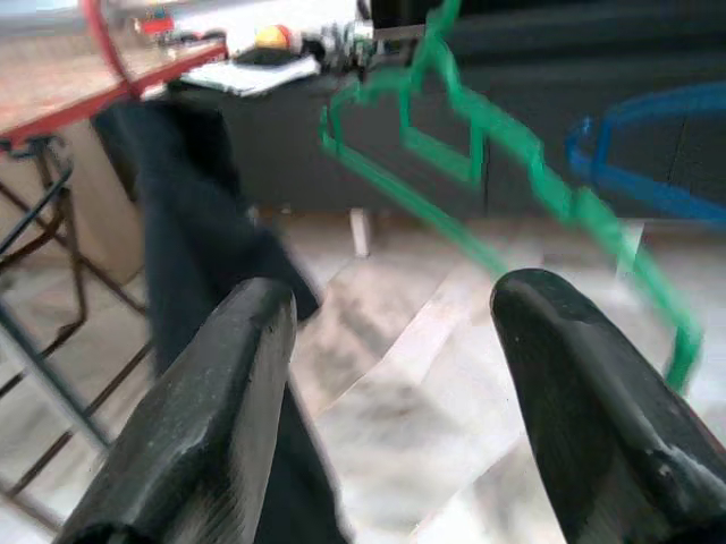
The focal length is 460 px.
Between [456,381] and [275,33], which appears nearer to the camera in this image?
[456,381]

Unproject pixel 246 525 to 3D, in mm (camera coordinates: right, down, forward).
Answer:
(-19, 38, 69)

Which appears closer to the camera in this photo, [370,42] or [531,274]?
[531,274]

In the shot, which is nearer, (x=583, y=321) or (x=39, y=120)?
(x=583, y=321)

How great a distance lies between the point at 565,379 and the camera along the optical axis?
0.229 ft

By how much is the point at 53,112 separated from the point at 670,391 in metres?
0.69

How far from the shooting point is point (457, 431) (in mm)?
925

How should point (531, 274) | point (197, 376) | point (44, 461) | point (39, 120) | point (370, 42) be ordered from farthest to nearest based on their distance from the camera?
point (370, 42) → point (44, 461) → point (39, 120) → point (531, 274) → point (197, 376)

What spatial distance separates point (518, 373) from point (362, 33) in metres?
1.36

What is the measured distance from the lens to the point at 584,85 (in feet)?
2.89

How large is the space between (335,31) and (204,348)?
1.46 m

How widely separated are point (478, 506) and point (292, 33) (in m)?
1.34

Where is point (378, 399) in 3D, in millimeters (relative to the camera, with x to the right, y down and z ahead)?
(17, 276, 1006)

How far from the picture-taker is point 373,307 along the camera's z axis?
1.24 metres

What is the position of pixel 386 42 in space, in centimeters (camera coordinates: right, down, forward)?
(4.2, -61.8, 122.8)

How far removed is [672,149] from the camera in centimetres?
90.9

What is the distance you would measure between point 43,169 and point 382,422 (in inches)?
31.61

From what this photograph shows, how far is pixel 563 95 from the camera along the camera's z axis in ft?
2.96

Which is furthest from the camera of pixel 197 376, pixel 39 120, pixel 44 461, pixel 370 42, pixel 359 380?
pixel 370 42

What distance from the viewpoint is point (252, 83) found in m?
1.09

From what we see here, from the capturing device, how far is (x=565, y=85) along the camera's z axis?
89.0 cm

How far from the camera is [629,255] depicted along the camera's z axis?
17.4cm

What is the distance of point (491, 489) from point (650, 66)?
843mm
